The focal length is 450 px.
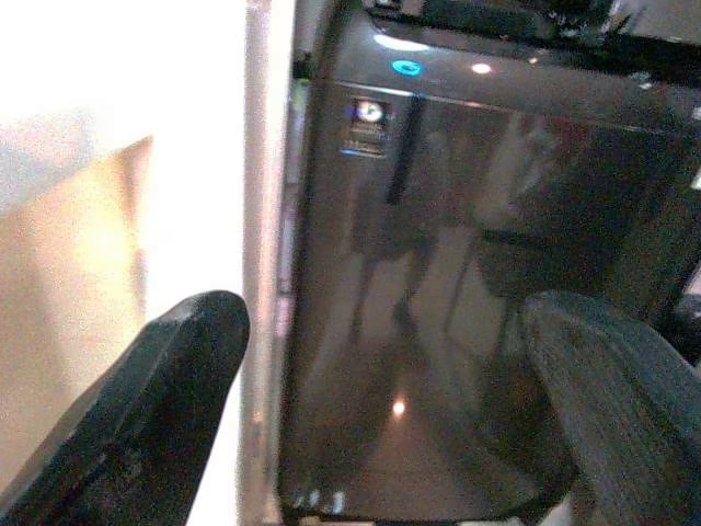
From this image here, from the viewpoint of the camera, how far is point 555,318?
0.285 ft

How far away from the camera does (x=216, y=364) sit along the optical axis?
0.278 ft

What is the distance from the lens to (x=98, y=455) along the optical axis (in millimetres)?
56

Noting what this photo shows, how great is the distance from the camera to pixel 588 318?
0.259ft

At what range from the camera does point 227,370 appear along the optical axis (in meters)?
0.09

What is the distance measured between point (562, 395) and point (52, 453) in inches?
3.30

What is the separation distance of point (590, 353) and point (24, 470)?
3.34 inches

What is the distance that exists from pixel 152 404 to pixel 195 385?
0.01 m

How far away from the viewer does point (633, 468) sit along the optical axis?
0.07m

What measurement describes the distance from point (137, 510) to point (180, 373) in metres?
0.02

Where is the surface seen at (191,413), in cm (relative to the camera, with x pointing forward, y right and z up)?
(7.5, -2.7, -2.5)

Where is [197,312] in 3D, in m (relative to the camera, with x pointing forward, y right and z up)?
(0.081, -0.028, -0.009)

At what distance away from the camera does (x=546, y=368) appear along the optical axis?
9.2 centimetres

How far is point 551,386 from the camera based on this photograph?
0.09 m

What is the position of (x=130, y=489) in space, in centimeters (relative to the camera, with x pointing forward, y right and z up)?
(6.0, -3.0, -3.0)

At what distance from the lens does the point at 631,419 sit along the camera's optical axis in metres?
0.07

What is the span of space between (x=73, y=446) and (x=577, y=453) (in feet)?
0.27
